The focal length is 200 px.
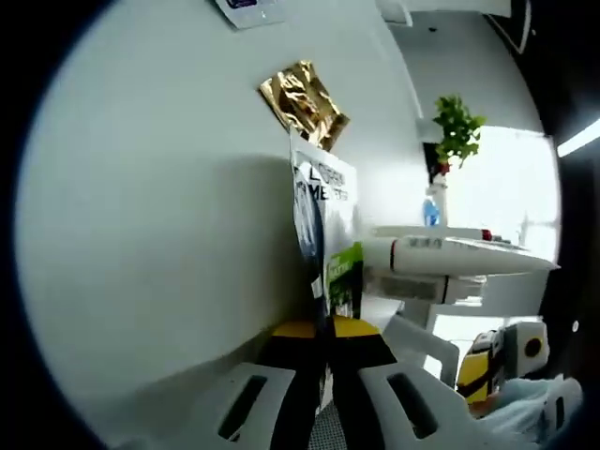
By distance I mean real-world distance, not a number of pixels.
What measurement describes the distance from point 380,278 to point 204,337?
0.151 m

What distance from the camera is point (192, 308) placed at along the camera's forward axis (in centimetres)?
5.8

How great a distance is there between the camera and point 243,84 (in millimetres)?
67

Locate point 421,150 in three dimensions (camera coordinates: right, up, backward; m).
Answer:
(0.465, 0.367, -0.766)

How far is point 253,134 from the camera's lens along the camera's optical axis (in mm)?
77

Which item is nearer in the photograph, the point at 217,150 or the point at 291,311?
the point at 217,150

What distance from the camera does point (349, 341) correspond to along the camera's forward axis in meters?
0.074

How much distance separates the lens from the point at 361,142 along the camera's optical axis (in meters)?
0.172

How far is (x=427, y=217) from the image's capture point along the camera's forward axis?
0.758 m

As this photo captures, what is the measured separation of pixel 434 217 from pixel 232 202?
0.858m

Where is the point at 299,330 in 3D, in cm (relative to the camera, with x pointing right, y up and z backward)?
(-0.9, -4.8, -8.7)

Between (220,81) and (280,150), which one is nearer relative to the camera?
(220,81)

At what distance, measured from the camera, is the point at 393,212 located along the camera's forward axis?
272 millimetres

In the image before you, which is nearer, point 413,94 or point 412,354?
point 412,354

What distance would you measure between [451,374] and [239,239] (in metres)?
0.378

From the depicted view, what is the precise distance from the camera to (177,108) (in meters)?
0.047

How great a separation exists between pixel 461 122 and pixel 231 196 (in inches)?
41.57

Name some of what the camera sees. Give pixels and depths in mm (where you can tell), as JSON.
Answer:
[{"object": "potted plant", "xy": [457, 131], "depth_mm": 675}, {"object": "white table", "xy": [141, 206]}, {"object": "gold sachet", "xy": [302, 94], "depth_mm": 100}, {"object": "tube", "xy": [441, 258], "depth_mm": 132}]
